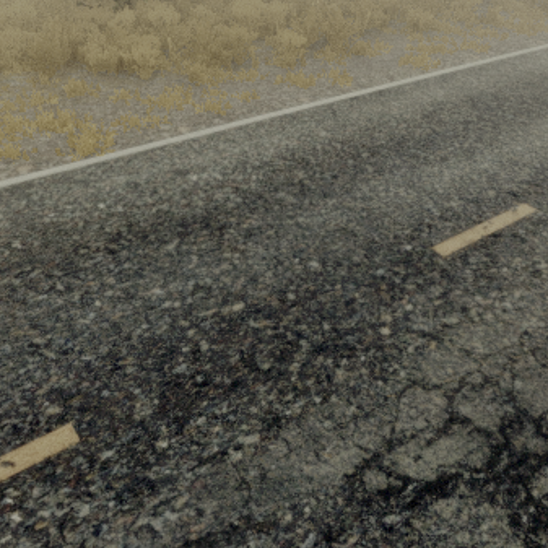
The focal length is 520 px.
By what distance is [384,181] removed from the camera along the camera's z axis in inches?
267

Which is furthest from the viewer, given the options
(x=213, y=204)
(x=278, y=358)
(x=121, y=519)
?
(x=213, y=204)

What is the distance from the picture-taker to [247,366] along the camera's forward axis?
4.28 metres

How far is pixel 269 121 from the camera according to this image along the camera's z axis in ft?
26.0

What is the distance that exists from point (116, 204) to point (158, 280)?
1.42 meters

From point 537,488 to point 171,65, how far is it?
8578 millimetres

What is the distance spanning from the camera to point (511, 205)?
6678mm

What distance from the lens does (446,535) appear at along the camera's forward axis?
3.51m

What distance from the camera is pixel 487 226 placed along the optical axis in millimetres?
6263

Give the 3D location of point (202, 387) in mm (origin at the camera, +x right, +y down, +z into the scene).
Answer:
(-582, 913, 4064)

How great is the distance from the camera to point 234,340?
447 centimetres

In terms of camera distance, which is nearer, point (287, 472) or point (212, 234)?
point (287, 472)

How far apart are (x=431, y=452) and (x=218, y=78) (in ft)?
24.0

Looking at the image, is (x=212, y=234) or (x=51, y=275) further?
(x=212, y=234)

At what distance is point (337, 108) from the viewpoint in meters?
8.49

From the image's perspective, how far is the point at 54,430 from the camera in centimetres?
361

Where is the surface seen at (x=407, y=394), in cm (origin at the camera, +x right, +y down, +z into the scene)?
(107, 100, 432)

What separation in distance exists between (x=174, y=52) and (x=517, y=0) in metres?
10.9

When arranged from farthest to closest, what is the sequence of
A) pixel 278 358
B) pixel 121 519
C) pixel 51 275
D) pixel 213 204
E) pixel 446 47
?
pixel 446 47 > pixel 213 204 > pixel 51 275 > pixel 278 358 > pixel 121 519

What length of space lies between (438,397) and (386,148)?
420 centimetres

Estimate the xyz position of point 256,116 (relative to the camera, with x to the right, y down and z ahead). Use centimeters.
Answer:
(-31, -238, 805)

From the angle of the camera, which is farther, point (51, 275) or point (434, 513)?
point (51, 275)

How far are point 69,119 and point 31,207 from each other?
234 centimetres
